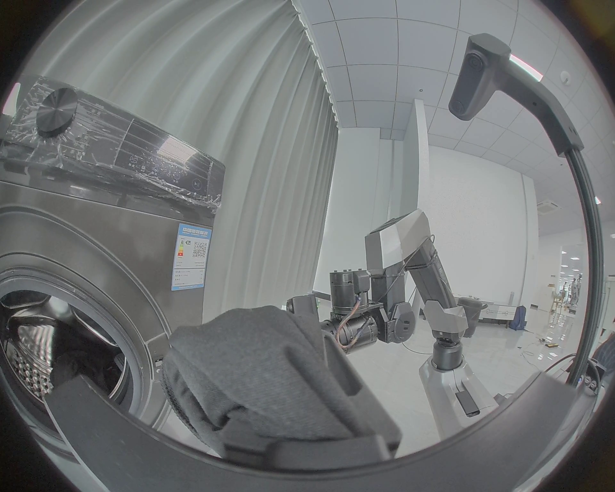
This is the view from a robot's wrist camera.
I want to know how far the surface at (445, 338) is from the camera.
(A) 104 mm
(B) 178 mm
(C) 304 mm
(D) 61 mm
(C) 304 mm
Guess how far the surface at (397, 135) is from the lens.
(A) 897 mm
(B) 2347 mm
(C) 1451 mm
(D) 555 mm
(B) 2347 mm
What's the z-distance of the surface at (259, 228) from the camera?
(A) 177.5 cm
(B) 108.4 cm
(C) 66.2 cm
(B) 108.4 cm
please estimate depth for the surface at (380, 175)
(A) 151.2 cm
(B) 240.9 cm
(B) 240.9 cm
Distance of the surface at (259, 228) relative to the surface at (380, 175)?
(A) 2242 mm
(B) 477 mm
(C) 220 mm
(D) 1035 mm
(A) 2242 mm
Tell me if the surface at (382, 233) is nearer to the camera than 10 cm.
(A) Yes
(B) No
(B) No
